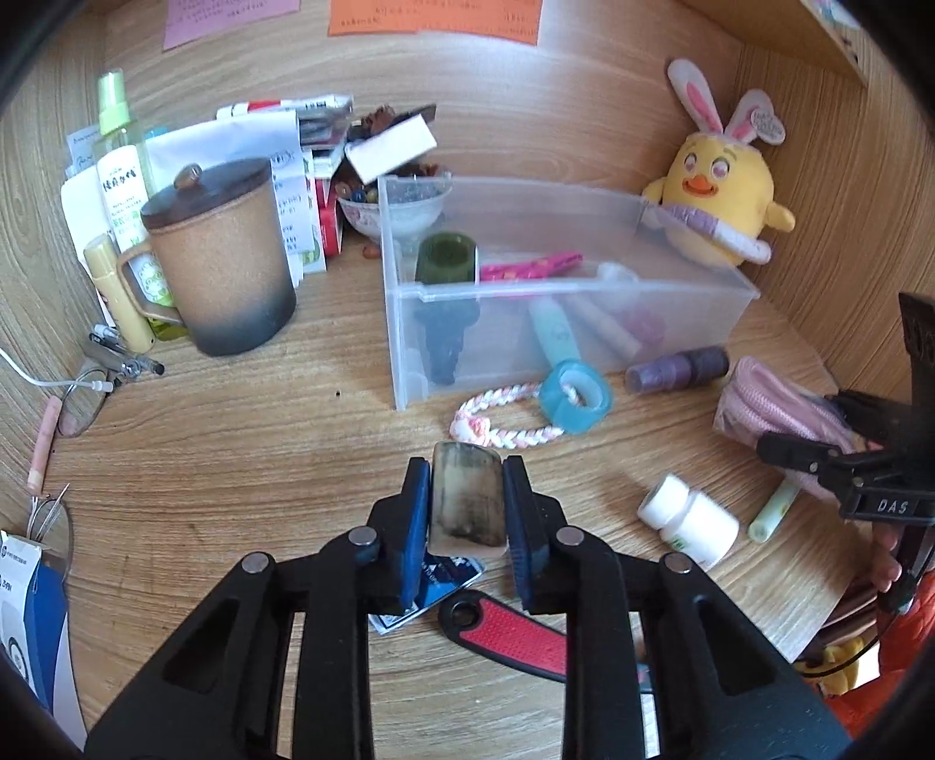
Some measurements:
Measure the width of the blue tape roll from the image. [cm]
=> Around 3.7 centimetres
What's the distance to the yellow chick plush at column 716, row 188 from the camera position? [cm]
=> Around 28.9 centimetres
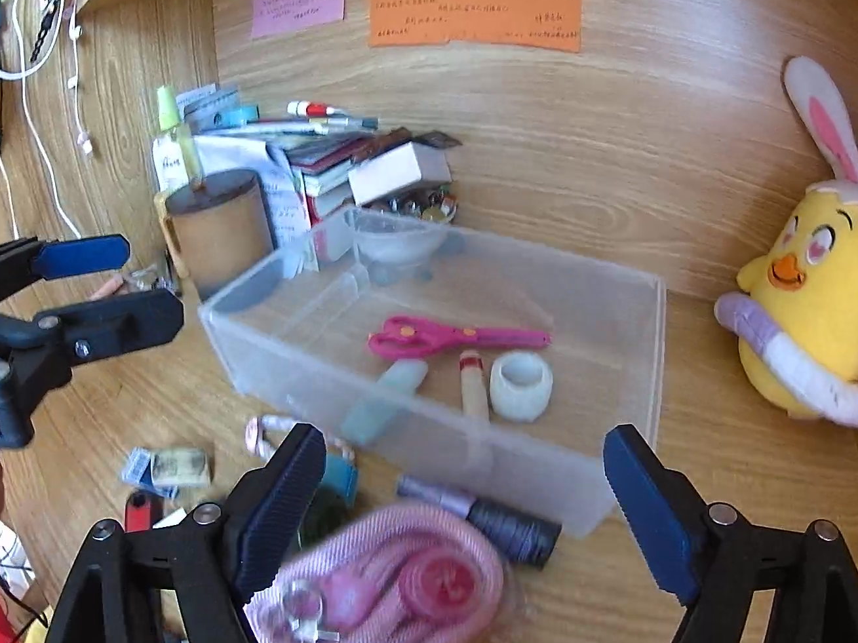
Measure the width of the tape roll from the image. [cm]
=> Around 3.8 centimetres
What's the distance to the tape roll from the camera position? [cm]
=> Around 25.4 centimetres
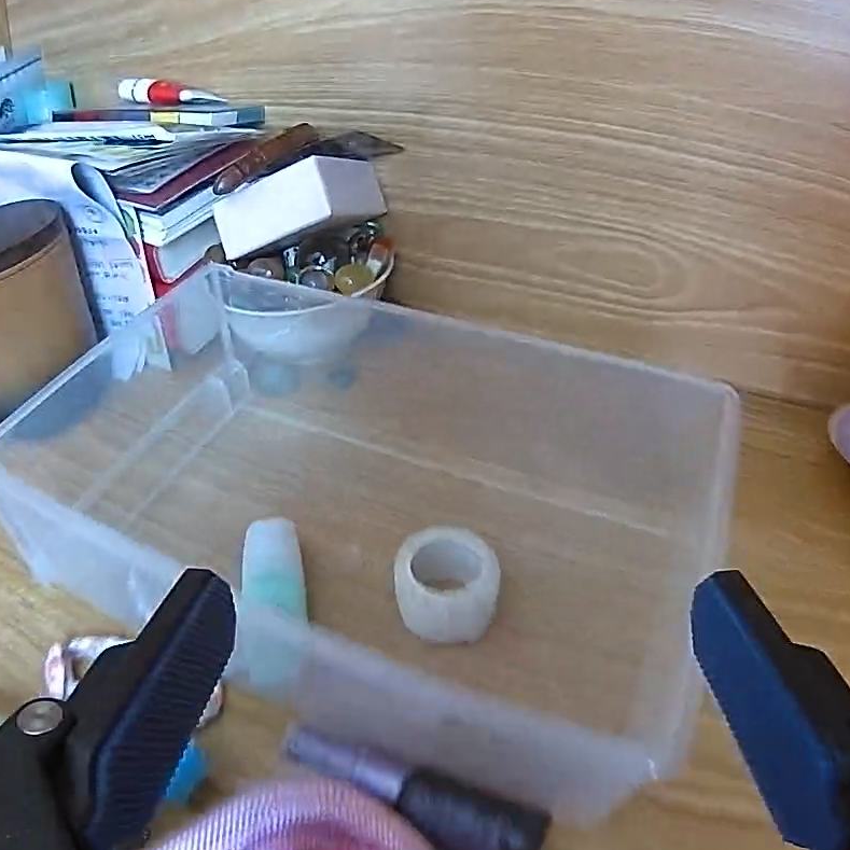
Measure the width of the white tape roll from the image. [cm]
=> Around 3.7 centimetres
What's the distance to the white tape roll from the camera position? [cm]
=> Around 24.8 centimetres
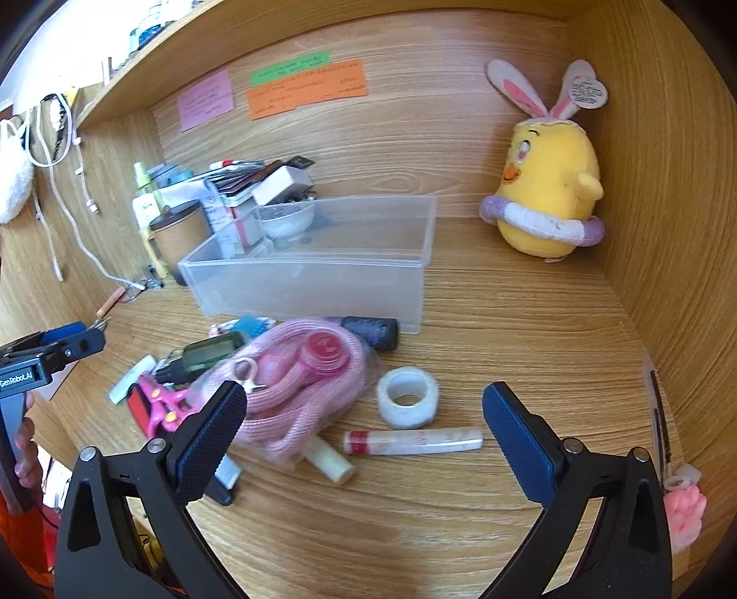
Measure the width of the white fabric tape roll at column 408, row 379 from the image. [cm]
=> Around 3.8 centimetres
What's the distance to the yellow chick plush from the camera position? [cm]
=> Around 23.7 centimetres
